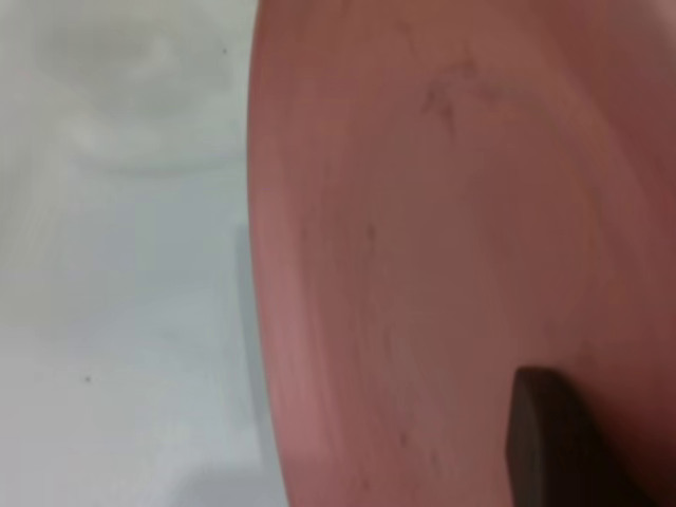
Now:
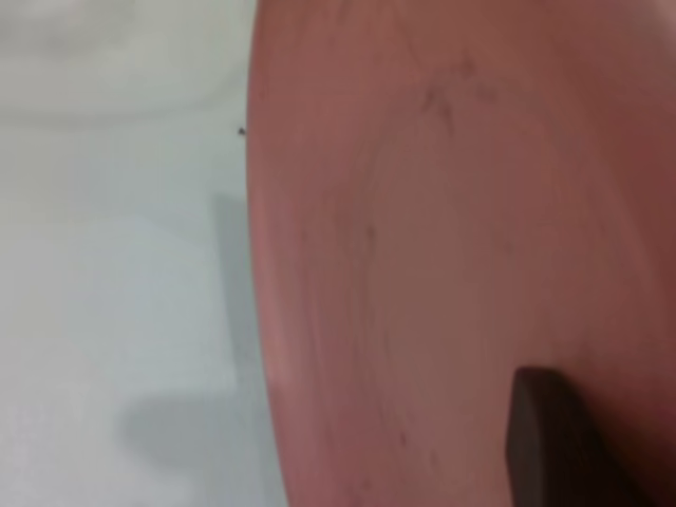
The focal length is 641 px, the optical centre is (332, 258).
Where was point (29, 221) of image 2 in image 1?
[156, 275]
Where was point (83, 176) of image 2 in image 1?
[200, 226]
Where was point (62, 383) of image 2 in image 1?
[210, 429]
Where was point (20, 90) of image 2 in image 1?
[131, 153]
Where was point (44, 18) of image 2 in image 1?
[142, 84]
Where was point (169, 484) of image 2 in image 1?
out of view
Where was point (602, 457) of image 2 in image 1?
on the gripper
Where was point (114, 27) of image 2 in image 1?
[207, 83]
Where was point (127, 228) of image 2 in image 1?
[247, 270]
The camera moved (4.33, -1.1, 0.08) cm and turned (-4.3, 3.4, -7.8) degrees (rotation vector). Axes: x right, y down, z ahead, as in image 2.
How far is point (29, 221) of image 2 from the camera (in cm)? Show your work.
In image 1: (156, 275)
Lens distortion: small
Without the rotation = (156, 275) rotated by (4.3, -3.4, 7.8) degrees = (117, 200)
Shift in x = 117 − 29 = 88 px
Pixels from centre = 117 − 332 = -215 px
Depth = (focal length × move right − pixels from centre × move ahead) ÷ shift = (641 × 4.33 − (-215) × 0.08) ÷ 88 = (2775.53 − (-17.2)) ÷ 88 = 2792.73 ÷ 88 = 31.7 cm
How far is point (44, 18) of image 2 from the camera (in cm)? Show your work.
In image 1: (142, 84)
Lens distortion: small
Without the rotation = (142, 84) rotated by (4.3, -3.4, 7.8) degrees = (125, -1)
Shift in x = 125 − 44 = 81 px
Pixels from centre = 125 − 332 = -207 px
Depth = (focal length × move right − pixels from centre × move ahead) ÷ shift = (641 × 4.33 − (-207) × 0.08) ÷ 81 = (2775.53 − (-16.56)) ÷ 81 = 2792.09 ÷ 81 = 34.5 cm
